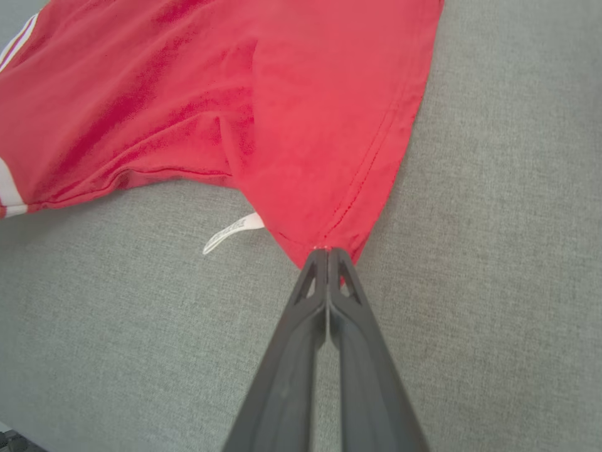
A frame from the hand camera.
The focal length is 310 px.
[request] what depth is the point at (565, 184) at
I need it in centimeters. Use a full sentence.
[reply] From where the picture was taken, the point at (565, 184) is about 15.7 cm away.
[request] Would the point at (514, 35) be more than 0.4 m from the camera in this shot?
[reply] No.
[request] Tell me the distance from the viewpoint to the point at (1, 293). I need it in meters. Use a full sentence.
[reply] The point at (1, 293) has a depth from the camera of 0.226 m.
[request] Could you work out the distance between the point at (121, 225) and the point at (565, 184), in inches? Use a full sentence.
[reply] Taking depth into account, the point at (121, 225) and the point at (565, 184) are 10.8 in apart.
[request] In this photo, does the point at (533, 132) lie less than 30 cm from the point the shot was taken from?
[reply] Yes.
